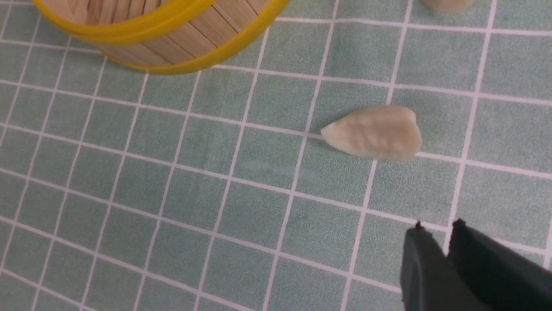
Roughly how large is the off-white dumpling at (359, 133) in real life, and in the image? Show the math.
Actual size: about 5.9 cm
Edges: (321, 133), (420, 133)
Size in pixels = 420 - 321 = 99 px
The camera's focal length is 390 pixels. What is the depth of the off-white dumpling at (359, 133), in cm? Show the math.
Depth = focal length * actual size / size in pixels = 390 * 5.9 / 99 = 23.2 cm
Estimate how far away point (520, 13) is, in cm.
23.1
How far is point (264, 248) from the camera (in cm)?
26.1
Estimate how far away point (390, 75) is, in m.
0.252
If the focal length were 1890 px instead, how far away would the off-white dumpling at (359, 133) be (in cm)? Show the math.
Depth = focal length * actual size / size in pixels = 1890 * 5.9 / 99 = 112.6 cm
